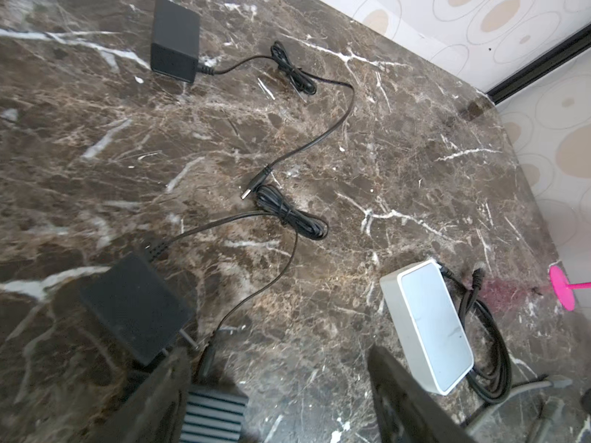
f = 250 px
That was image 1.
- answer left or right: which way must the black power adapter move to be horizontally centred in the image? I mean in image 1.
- right
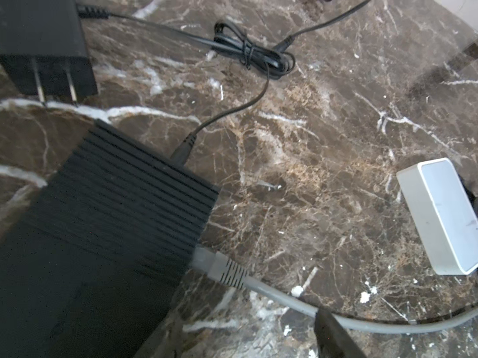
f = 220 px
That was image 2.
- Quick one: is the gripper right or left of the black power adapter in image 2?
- right
